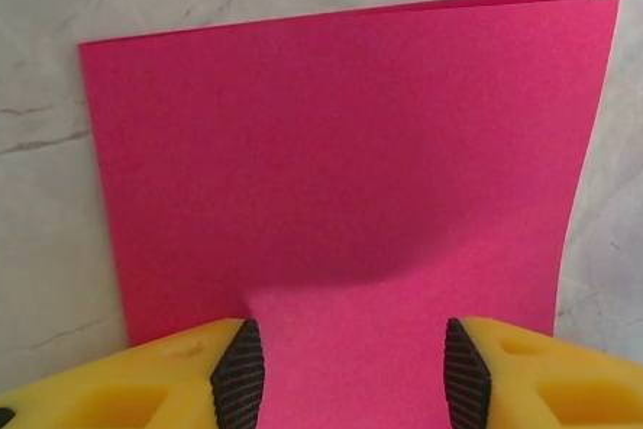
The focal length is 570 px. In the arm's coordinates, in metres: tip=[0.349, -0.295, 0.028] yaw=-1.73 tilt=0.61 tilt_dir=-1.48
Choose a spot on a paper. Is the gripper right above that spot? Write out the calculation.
Paper: at (351, 180)
Where the gripper would land: (322, 319)
Error right in the image ≈ 0.006 m
Error up in the image ≈ 0.026 m
Image right, in the arm's axes = (cos(yaw), sin(yaw)) = (cos(-1.73), sin(-1.73)) = (-0.159, -0.987)
Image up, in the arm's axes = (-sin(yaw), cos(yaw)) = (0.987, -0.159)
Move = error right × image right + error up × image up = 0.006 × (-0.159, -0.987) + 0.026 × (0.987, -0.159) = (0.025, -0.010) m
Goal = tip + move = (0.349, -0.295) + (0.025, -0.010) = (0.374, -0.305) m
Length of the move = √(0.025² + (-0.010)²) = 0.027 m
Lined up (within 0.02 m)? 0.027 ≥ 0.02, so no
